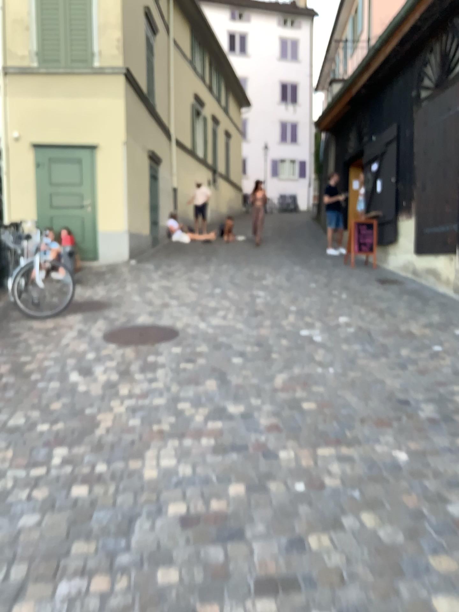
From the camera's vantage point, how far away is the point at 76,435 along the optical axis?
2977 mm

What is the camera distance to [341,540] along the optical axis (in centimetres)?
206

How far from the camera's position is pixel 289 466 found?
2621 mm

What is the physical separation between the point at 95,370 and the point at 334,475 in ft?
7.34

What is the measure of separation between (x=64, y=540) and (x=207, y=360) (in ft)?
7.90

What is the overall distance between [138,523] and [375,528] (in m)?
0.98

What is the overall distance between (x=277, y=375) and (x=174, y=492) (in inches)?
70.2

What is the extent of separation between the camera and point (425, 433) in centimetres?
302

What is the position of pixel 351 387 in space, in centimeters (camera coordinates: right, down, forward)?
(89, 64, 377)

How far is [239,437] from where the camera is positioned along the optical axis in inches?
116

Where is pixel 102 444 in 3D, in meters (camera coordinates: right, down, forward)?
(-0.69, 0.80, 2.86)

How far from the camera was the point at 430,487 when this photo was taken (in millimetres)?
2439

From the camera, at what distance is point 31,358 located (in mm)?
4367

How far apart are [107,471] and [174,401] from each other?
945 millimetres

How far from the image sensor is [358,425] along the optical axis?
123 inches

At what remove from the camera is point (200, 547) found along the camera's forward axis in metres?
2.01

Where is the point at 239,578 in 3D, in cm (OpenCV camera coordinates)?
(4, 100, 185)
